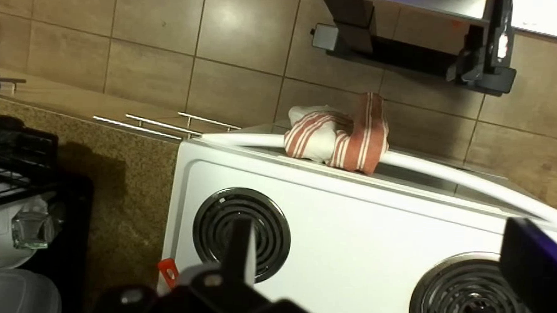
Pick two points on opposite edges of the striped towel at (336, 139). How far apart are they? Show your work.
Real size ≈ 20.2 cm
Endpoints: (286, 149), (388, 129)
Size in pixels = sqrt((388 - 286)^2 + (149 - 129)^2) = 104 px
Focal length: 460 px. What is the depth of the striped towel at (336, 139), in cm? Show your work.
Distance = focal length * real size / size in pixels = 460 * 20.2 / 104 = 89.3 cm
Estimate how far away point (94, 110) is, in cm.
111.8
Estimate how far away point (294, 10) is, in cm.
160.7
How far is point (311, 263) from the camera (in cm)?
84.0
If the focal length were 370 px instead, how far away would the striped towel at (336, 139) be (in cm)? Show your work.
Distance = focal length * real size / size in pixels = 370 * 20.2 / 104 = 71.9 cm
